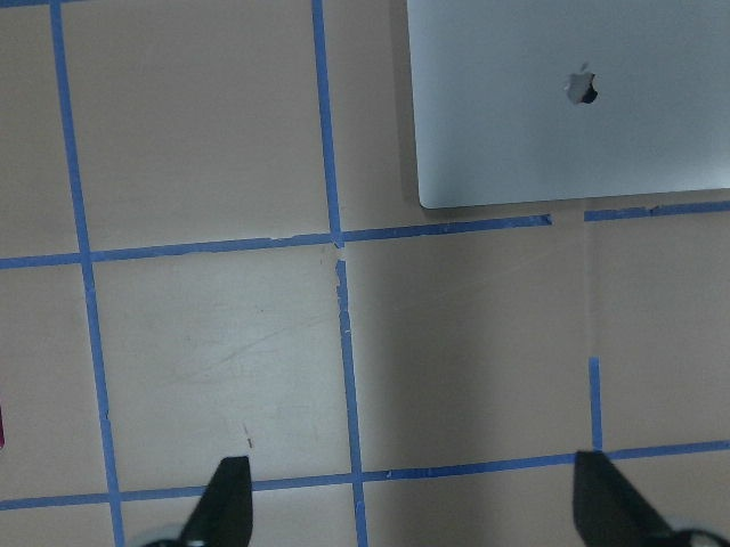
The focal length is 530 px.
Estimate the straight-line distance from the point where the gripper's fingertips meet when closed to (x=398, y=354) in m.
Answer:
0.358

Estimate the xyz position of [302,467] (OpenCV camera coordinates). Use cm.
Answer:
(-6.5, 19.1, 52.5)

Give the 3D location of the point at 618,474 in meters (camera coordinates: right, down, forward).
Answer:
(0.061, 0.049, 0.129)

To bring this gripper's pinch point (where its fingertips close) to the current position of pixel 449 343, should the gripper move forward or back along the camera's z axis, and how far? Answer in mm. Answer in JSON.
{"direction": "forward", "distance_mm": 356}

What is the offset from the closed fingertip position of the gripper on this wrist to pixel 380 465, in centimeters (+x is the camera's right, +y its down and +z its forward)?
(0.0, 13.2, 36.6)

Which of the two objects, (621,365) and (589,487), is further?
(621,365)

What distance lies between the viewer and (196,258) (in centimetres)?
50.6

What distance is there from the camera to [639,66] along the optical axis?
487 mm

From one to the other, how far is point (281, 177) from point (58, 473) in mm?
367

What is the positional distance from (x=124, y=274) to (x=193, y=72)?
0.201 metres

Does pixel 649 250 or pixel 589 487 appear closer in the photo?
pixel 589 487

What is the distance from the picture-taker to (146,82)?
0.490m

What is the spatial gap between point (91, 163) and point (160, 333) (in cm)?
17.2

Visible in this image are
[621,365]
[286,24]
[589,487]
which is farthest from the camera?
[621,365]

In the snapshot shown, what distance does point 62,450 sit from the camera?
20.48 inches

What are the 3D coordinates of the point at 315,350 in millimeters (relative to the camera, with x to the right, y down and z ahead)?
(-51, 73, 515)

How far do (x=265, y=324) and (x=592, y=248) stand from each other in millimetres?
324

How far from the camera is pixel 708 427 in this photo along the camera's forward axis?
1.733 ft

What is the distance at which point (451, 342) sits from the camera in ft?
1.694

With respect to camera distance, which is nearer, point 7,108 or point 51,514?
point 7,108

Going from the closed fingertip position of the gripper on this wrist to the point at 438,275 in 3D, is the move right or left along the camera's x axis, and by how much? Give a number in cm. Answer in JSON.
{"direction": "right", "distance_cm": 5.6}

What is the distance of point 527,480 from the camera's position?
530 mm

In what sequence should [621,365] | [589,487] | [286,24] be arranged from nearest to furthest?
[589,487]
[286,24]
[621,365]

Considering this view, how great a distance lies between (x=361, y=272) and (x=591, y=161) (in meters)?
0.240

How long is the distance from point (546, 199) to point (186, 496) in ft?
1.493

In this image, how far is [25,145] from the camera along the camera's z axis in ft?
1.619

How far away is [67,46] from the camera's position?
486 mm
